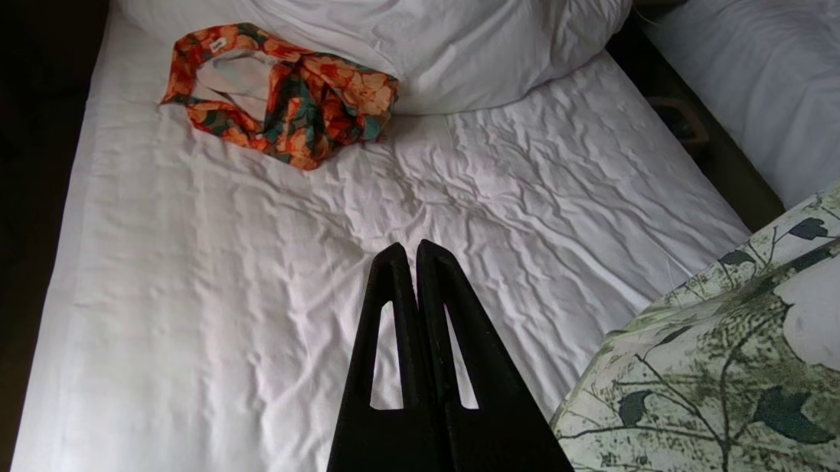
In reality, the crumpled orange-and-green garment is 20.4 cm wide.
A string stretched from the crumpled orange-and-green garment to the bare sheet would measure 39.9 cm.
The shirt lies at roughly 85.3 cm from the camera.
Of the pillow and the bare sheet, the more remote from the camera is the pillow.
